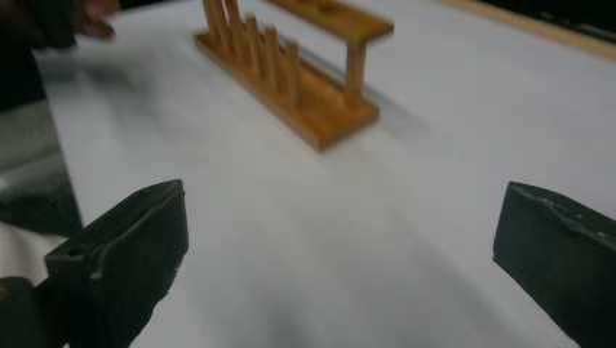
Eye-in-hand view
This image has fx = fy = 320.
Okay, the spot at (x=568, y=84) versus the spot at (x=118, y=219): which one's closer to the camera?
(A) the spot at (x=568, y=84)
(B) the spot at (x=118, y=219)
(B) the spot at (x=118, y=219)
Find out if the spot at (x=318, y=225) is farther than 12 centimeters from the camera
(A) Yes
(B) No
(A) Yes
Depth to the spot at (x=365, y=271), please.
(A) 5.9 centimeters
(B) 3.4 centimeters
(C) 18.4 centimeters
(D) 10.5 centimeters
(C) 18.4 centimeters
From this vantage point, how far off is the spot at (x=300, y=276)?
(A) 8.9 centimeters
(B) 18.4 centimeters
(B) 18.4 centimeters
Can you tell how far the spot at (x=359, y=50) is from the camera?
(A) 21.1 centimeters
(B) 90.9 centimeters
(C) 10.2 centimeters
(D) 43.8 centimeters
(A) 21.1 centimeters
